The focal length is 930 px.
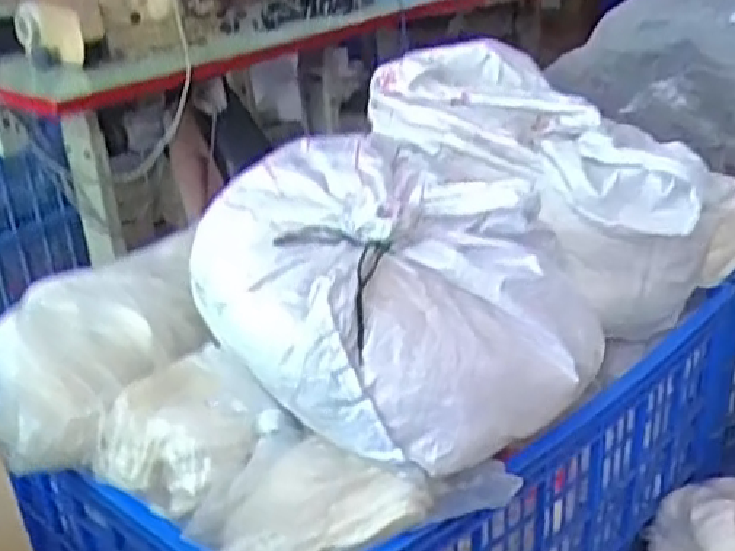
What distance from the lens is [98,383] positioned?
1195mm

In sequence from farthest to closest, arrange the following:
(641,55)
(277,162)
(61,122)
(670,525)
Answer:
(61,122) → (641,55) → (670,525) → (277,162)

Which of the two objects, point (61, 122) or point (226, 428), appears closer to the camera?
point (226, 428)

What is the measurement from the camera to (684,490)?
1552 millimetres

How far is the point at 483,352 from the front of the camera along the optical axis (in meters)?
1.085

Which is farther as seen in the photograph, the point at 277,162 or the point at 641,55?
the point at 641,55

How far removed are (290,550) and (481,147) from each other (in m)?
0.612

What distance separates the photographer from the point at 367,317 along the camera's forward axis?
102.8 centimetres

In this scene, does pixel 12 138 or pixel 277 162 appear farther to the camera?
pixel 12 138

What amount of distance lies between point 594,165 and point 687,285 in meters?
0.280

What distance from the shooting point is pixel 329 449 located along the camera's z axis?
3.541ft

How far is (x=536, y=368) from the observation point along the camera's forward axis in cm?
112.5

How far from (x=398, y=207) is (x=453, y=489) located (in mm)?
334

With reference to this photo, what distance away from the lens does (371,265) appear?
1027 millimetres

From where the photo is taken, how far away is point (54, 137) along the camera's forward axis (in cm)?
201.8

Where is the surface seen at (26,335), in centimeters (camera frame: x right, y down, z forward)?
(-45.2, 7.9, 125.3)

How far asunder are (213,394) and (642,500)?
0.757 m

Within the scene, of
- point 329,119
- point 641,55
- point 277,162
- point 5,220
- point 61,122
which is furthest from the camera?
point 329,119

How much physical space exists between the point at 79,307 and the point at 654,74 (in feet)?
3.448

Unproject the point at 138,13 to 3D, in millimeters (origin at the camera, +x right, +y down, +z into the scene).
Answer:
(-495, -568, 2051)

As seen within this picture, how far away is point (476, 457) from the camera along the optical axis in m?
1.074

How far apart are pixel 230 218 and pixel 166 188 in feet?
5.028

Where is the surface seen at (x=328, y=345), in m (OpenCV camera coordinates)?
(-0.042, 0.075, 1.007)
